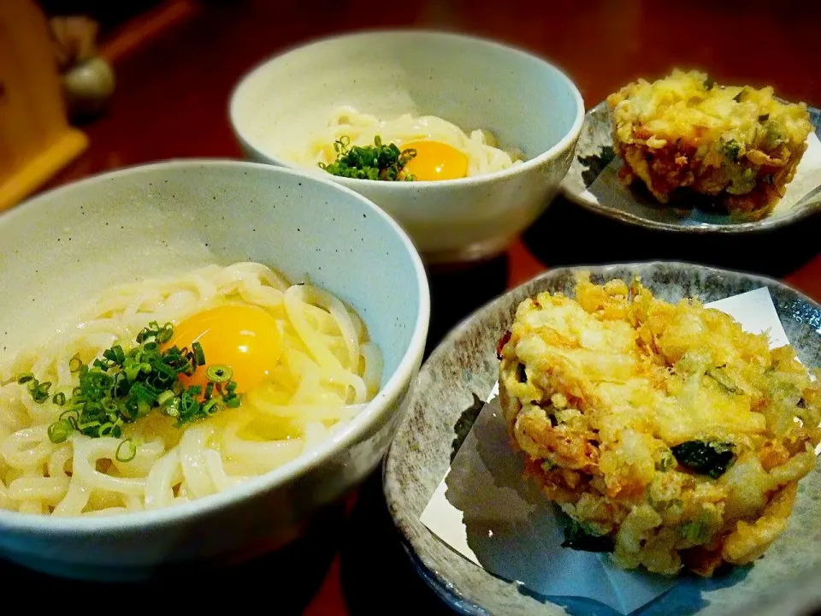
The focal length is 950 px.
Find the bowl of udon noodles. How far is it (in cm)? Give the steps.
Pixel: (418, 130)
Endpoints: (233, 91), (569, 163)
Apparent size = √((569 - 233)² + (163 - 91)²) = 344 px
Real size ≈ 16.6 cm
Distance from the camera = focal length × real size / apparent size = 950 × 16.6 / 344 = 45.8 cm
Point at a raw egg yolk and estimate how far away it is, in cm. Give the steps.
Pixel: (232, 343)
Endpoints: (174, 335), (280, 350)
Apparent size = √((280 - 174)² + (350 - 335)²) = 107 px
Real size ≈ 4.1 cm
Distance from the camera = focal length × real size / apparent size = 950 × 4.1 / 107 = 36.4 cm
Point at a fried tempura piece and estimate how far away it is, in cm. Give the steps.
Pixel: (708, 140)
Endpoints: (612, 118), (800, 157)
Apparent size = √((800 - 612)² + (157 - 118)²) = 192 px
Real size ≈ 9.0 cm
Distance from the camera = focal length × real size / apparent size = 950 × 9.0 / 192 = 44.5 cm
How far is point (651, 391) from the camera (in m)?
0.33
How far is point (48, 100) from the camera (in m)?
0.60
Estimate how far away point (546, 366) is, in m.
0.33
